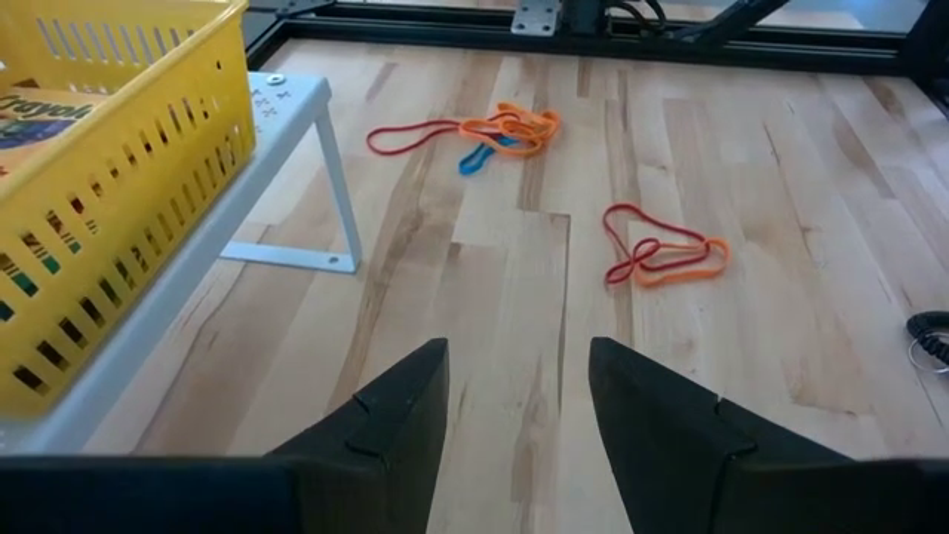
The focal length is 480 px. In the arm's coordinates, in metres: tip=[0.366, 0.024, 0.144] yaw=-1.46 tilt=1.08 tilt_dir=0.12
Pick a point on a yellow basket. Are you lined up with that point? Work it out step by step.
Yellow basket: pixel (107, 198)
Going straight down, the gripper lands: below the image
Error right in the image ~ -0.110 m
Error up in the image ~ 0.040 m
Image right, in the arm's axes = (cos(yaw), sin(yaw)) = (cos(-1.46), sin(-1.46)) = (0.111, -0.994)
Image up, in the arm's axes = (-sin(yaw), cos(yaw)) = (0.994, 0.111)
Move = error right * image right + error up * image up = -0.110 * (0.111, -0.994) + 0.040 * (0.994, 0.111) = (0.028, 0.114) m
New position = tip + move = (0.366, 0.024) + (0.028, 0.114) = (0.394, 0.138) m
Distance to move = sqrt(0.028**2 + 0.114**2) = 0.117 m
Lined up (within 0.02 m)? 0.117 >= 0.02, so no
